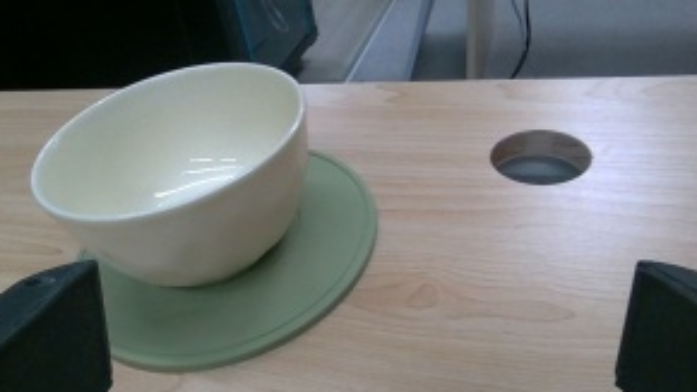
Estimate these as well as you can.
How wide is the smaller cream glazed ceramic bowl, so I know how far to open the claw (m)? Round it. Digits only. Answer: 0.11
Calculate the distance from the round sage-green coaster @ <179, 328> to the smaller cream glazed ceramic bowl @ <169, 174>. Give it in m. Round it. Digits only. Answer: 0.10
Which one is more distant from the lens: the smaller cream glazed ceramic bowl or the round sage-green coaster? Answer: smaller cream glazed ceramic bowl
